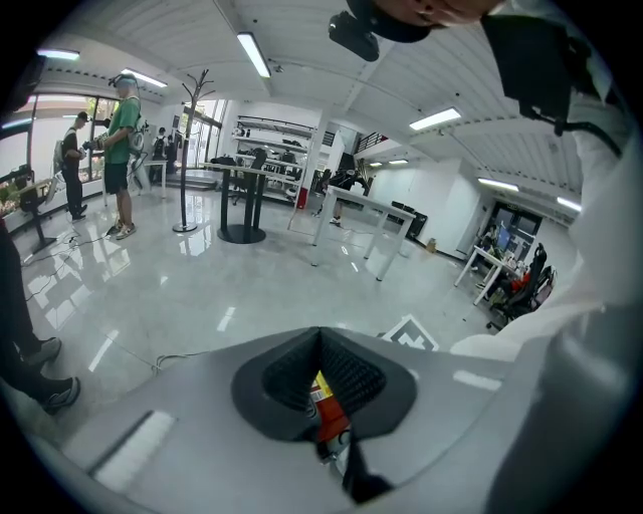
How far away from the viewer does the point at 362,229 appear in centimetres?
339.0

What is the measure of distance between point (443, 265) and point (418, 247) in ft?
2.905

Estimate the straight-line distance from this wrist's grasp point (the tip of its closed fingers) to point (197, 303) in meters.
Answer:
0.985

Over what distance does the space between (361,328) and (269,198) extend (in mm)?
3663

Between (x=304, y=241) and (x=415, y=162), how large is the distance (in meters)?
5.270

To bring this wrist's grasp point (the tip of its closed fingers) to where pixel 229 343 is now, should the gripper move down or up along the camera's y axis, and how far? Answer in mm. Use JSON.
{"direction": "down", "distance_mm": 366}

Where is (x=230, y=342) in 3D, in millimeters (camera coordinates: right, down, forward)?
(-438, 416, 621)

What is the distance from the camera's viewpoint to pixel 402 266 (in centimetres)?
207.7

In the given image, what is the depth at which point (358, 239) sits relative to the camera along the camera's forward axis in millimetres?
2618

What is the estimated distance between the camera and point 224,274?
1010 millimetres

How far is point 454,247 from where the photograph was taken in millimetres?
3963

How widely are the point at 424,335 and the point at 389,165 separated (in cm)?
736.7

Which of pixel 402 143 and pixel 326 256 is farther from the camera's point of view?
pixel 402 143

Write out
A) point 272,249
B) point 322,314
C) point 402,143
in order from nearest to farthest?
point 322,314 < point 272,249 < point 402,143

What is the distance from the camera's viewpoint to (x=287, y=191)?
3.345 meters

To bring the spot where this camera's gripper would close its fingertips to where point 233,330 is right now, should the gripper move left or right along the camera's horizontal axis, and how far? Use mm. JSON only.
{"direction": "left", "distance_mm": 458}

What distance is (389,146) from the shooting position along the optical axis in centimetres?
394.9

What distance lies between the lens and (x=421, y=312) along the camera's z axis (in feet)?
3.952

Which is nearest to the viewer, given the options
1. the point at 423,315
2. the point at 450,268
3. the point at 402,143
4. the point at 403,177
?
the point at 423,315

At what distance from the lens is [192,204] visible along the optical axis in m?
2.126

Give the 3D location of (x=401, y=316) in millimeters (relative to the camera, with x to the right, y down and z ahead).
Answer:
(651, 476, 1095)

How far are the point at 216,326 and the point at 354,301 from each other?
93.3cm

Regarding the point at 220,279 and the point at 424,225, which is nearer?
the point at 220,279

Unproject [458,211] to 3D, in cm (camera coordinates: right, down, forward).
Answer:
(398.0, -134.3, 339.1)

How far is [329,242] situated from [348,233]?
2.686 ft

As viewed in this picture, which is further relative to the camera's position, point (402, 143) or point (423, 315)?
point (402, 143)

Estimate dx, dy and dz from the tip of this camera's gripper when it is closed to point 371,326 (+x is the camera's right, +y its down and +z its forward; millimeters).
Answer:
(335, 415, 839)
